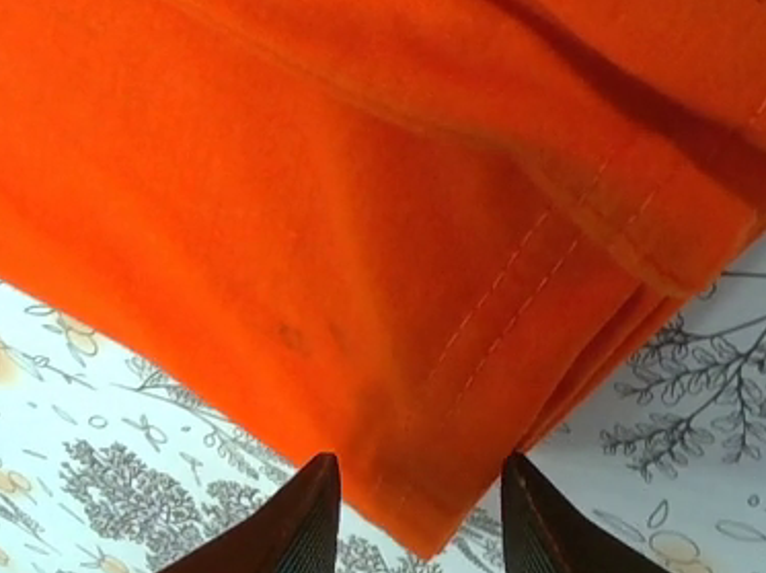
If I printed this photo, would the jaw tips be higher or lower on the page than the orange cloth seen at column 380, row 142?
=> Lower.
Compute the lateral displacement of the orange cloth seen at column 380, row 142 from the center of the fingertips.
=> 0.005 meters left.
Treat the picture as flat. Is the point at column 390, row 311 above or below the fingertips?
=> Above.
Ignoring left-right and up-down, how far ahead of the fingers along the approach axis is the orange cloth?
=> Approximately 0.018 meters.
